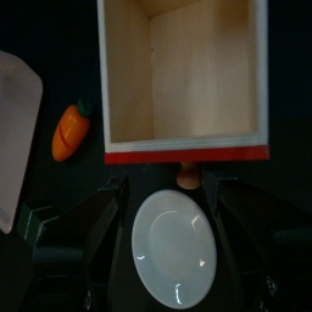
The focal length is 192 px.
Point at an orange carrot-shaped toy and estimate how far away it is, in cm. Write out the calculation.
Location: (72, 131)
Opposite edges: (57, 124), (84, 138)
Apparent size = √((84 − 57)² + (138 − 124)²) = 30 px
True size ≈ 3.6 cm
Distance from the camera = focal length × true size / apparent size = 192 × 3.6 / 30 = 23.0 cm
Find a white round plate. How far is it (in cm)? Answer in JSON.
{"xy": [177, 245], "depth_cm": 20.0}
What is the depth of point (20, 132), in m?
0.306
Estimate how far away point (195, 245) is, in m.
0.191
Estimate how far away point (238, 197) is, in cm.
9.5
